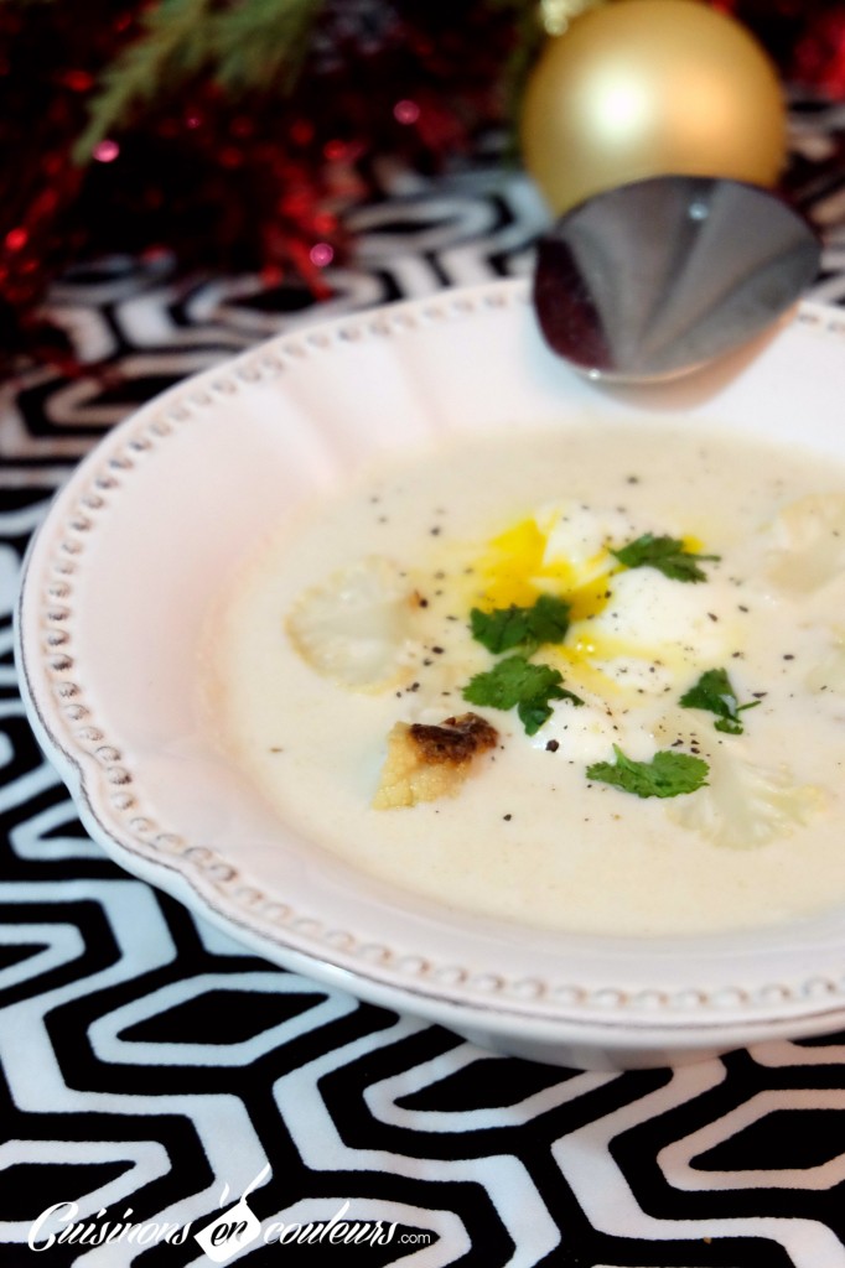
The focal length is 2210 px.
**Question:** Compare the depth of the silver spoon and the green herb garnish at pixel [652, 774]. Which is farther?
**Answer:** The silver spoon.

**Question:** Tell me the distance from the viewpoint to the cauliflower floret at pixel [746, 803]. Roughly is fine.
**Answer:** 39 centimeters.

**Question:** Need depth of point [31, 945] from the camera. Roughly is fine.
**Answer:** 42 centimeters.

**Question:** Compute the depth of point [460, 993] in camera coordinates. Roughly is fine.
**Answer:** 34 centimeters.

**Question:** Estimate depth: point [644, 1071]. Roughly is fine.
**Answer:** 39 centimeters.

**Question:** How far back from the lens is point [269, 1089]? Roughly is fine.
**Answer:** 39 centimeters.

